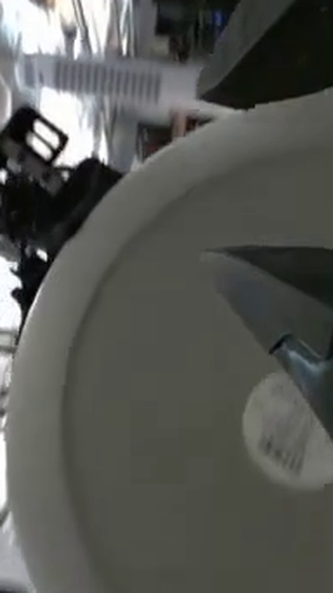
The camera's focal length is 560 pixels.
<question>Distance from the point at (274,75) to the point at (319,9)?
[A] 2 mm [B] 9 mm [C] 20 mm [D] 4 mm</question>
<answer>C</answer>
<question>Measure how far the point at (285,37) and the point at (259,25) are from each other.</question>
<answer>4 mm.</answer>
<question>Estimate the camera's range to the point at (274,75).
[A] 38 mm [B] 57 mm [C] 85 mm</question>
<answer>C</answer>
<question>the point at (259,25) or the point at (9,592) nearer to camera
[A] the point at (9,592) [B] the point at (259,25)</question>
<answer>B</answer>
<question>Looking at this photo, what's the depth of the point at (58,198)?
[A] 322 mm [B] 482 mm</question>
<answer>A</answer>
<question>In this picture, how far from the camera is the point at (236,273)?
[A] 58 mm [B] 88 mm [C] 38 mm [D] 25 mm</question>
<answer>B</answer>
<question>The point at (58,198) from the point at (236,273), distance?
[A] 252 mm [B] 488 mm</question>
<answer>A</answer>
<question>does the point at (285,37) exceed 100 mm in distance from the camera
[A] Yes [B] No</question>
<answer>B</answer>
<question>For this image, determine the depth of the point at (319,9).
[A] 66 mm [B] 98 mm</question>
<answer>A</answer>
